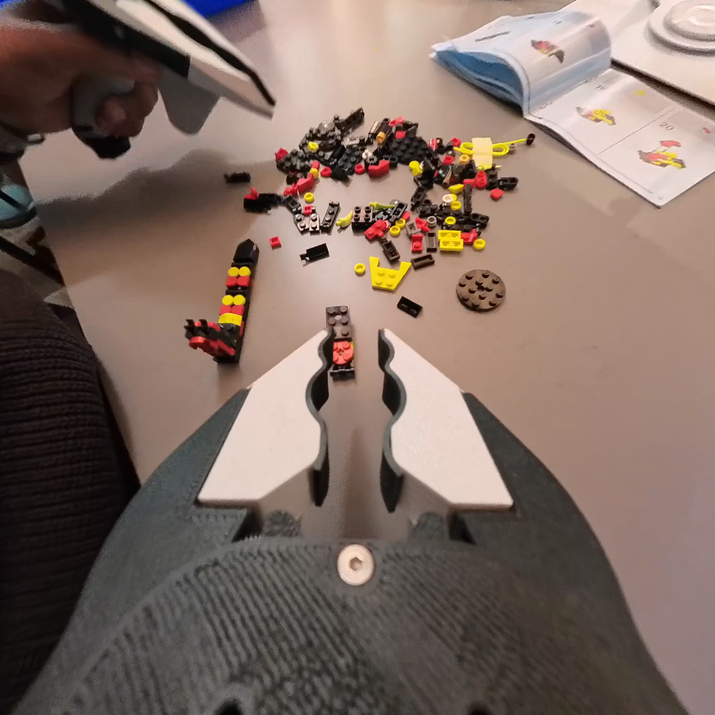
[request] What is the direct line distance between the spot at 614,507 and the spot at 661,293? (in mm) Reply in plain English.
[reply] Straight-line distance, the spot at 614,507 to the spot at 661,293: 142 mm.
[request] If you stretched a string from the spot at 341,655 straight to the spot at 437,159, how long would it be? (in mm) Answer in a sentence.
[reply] The direct distance between the spot at 341,655 and the spot at 437,159 works out to 294 mm.
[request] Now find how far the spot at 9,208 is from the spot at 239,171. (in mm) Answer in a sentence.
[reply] The real-world distance between the spot at 239,171 and the spot at 9,208 is approximately 1798 mm.
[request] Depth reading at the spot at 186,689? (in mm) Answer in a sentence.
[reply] Looking through the camera, the spot at 186,689 is about 38 mm away.
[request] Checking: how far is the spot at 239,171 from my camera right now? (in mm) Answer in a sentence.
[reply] The range from the camera to the spot at 239,171 is 275 mm.
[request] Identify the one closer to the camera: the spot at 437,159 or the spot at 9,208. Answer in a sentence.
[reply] From the camera's viewpoint, the closer of the spot at 437,159 and the spot at 9,208 is the spot at 437,159.
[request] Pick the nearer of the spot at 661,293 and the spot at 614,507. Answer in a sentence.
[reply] Looking at the spot at 661,293 and the spot at 614,507, what sits nearer the lens is the spot at 614,507.
